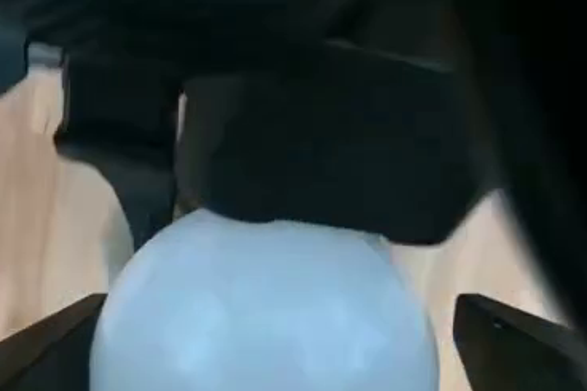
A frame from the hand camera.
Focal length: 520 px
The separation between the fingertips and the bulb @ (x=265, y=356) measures 3 cm.
